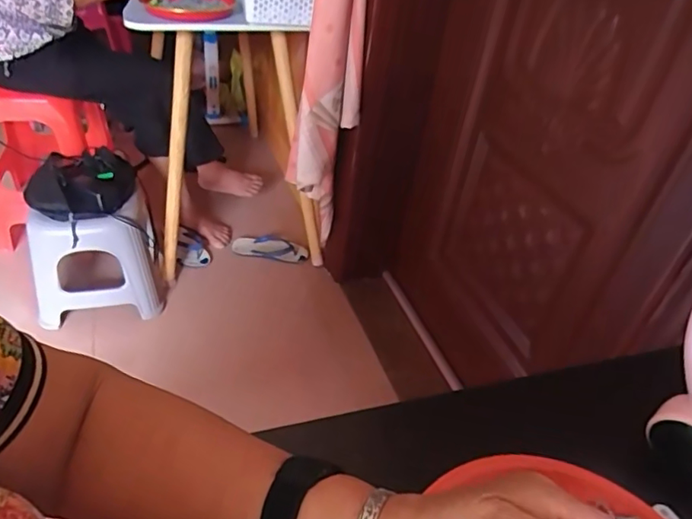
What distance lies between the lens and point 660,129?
78.3cm

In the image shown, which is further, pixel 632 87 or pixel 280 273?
pixel 280 273

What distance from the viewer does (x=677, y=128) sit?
2.468 feet

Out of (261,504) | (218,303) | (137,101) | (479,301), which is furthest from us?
(218,303)

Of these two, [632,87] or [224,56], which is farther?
[224,56]

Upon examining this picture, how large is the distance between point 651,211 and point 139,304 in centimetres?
117.1

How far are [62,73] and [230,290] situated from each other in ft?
2.466

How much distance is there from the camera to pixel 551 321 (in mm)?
1045

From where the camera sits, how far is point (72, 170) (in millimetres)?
1315

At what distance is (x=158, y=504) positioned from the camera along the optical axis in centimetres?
28.9

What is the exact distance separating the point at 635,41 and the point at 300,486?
0.801 m

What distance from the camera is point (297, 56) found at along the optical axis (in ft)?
4.419

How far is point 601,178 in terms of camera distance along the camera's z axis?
875 mm

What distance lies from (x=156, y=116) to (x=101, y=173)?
0.824 ft

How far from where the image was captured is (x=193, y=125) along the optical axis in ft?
5.567

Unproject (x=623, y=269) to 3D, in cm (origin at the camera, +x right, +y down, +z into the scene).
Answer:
(44.5, 1.5, 87.0)

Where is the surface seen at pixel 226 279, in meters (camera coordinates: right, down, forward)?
(-0.378, 0.064, 1.662)

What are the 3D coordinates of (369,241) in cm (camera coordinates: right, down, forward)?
(7.7, -5.9, 176.1)

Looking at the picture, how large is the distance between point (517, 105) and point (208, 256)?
3.322ft

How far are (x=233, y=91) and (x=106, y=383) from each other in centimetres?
227.5

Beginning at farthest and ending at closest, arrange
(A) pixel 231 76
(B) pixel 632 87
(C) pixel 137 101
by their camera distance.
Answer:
(A) pixel 231 76
(C) pixel 137 101
(B) pixel 632 87

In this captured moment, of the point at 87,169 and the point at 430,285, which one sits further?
the point at 430,285

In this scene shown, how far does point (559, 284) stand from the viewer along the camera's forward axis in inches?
40.28
